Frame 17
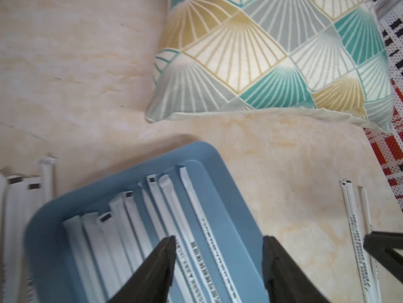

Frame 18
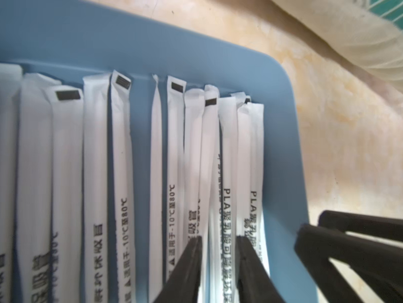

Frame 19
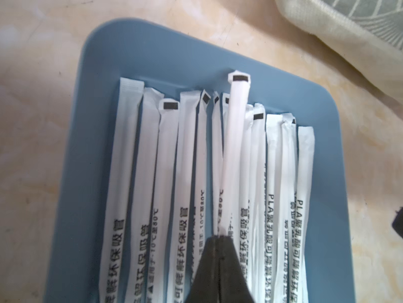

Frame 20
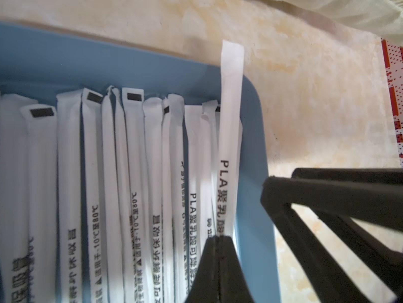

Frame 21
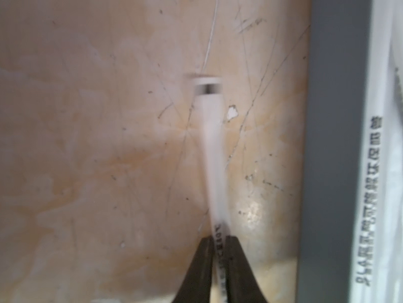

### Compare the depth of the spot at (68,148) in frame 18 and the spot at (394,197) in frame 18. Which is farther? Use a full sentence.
Comparing the spot at (394,197) in frame 18 and the spot at (68,148) in frame 18, the more distant object is the spot at (394,197) in frame 18.

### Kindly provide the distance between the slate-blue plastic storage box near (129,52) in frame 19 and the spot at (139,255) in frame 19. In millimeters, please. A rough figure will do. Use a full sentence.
The distance from the slate-blue plastic storage box near (129,52) in frame 19 to the spot at (139,255) in frame 19 is 114 mm.

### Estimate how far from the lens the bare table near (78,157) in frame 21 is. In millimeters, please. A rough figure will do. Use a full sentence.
Measured from the camera, the bare table near (78,157) in frame 21 is 89 mm away.

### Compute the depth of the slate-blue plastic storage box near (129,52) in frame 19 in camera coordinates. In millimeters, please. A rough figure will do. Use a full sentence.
The slate-blue plastic storage box near (129,52) in frame 19 has a depth from the camera of 103 mm.

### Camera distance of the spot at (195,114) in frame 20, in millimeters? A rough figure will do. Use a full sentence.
The camera sees the spot at (195,114) in frame 20 at a depth of 143 mm.

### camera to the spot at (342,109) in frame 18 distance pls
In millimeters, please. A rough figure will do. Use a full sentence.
The camera's distance to the spot at (342,109) in frame 18 comes out to 216 mm.

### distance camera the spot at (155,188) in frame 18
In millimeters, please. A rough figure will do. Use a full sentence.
In camera coordinates, the spot at (155,188) in frame 18 has a depth of 114 mm.

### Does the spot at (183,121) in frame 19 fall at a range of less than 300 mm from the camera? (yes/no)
yes

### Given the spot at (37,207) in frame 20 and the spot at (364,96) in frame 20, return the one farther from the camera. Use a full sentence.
Out of the spot at (37,207) in frame 20 and the spot at (364,96) in frame 20, the one further from the camera is the spot at (364,96) in frame 20.

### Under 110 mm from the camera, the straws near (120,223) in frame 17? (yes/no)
no

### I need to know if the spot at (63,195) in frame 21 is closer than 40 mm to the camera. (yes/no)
no

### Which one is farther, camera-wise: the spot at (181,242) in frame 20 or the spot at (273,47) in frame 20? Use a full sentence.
Between the spot at (181,242) in frame 20 and the spot at (273,47) in frame 20, the one lying at greater depth is the spot at (273,47) in frame 20.

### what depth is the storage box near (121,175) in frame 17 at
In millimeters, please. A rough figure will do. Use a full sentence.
The distance from the camera to the storage box near (121,175) in frame 17 is 181 mm.

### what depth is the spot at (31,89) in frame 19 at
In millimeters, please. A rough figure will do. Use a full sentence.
The camera's distance to the spot at (31,89) in frame 19 comes out to 107 mm.

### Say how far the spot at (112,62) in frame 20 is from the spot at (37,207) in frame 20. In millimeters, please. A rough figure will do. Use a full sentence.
The 3D distance between the spot at (112,62) in frame 20 and the spot at (37,207) in frame 20 comes to 91 mm.

